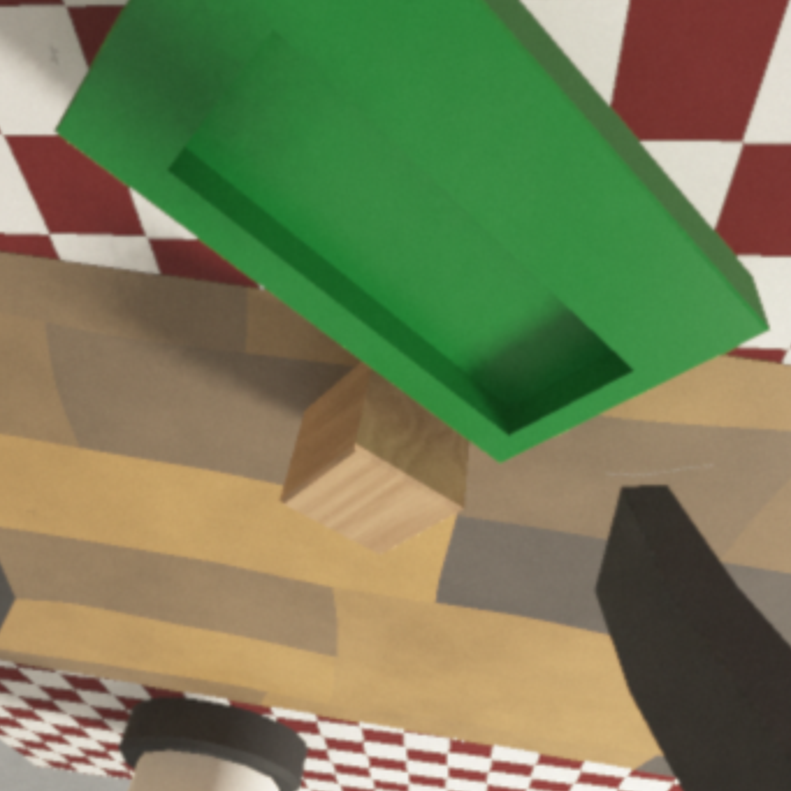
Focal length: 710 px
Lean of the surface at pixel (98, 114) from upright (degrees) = 90
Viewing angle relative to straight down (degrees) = 47
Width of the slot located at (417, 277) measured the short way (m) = 0.03
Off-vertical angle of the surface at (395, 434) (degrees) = 0
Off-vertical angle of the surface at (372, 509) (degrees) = 90
